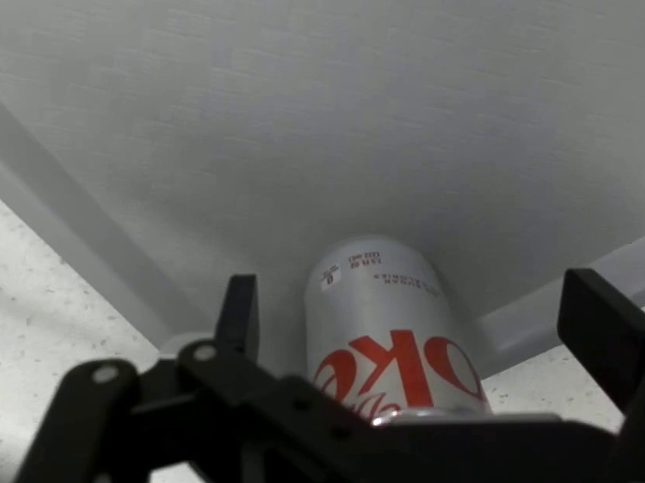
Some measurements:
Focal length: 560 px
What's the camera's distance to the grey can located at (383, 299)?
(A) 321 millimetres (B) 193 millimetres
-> (B)
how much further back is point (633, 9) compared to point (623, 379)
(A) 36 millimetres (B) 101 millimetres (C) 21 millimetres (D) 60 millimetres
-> (D)
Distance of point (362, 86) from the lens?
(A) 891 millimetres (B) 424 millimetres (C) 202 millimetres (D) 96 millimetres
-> (C)
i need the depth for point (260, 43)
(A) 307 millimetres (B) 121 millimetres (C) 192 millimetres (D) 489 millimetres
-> (C)
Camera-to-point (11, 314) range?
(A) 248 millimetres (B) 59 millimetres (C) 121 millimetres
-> (A)
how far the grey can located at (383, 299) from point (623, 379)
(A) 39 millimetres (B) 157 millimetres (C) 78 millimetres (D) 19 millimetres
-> (C)
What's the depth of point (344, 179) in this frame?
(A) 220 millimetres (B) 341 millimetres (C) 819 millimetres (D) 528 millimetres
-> (A)
